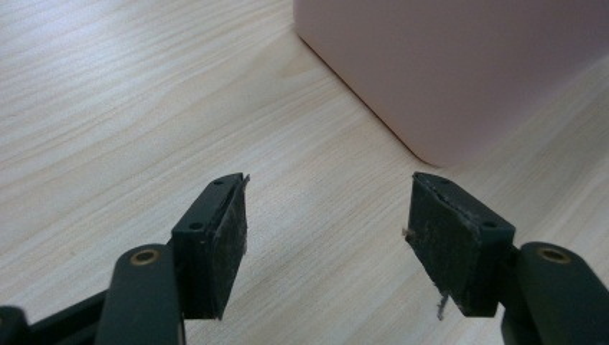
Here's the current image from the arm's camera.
[request] How far does pixel (x=596, y=157) lie from the point of view of this shot, in metres? Return JSON.
[reply] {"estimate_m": 0.191}
[request] the depth at pixel (x=167, y=250), in metres? Return JSON.
[reply] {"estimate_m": 0.069}
[request] Which is more close to camera, pixel (x=535, y=75) or pixel (x=441, y=194)? Return JSON.
[reply] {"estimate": "pixel (x=441, y=194)"}
[request] Okay, pixel (x=440, y=239) versus pixel (x=129, y=71): which one's closer to the camera? Return JSON.
[reply] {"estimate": "pixel (x=440, y=239)"}
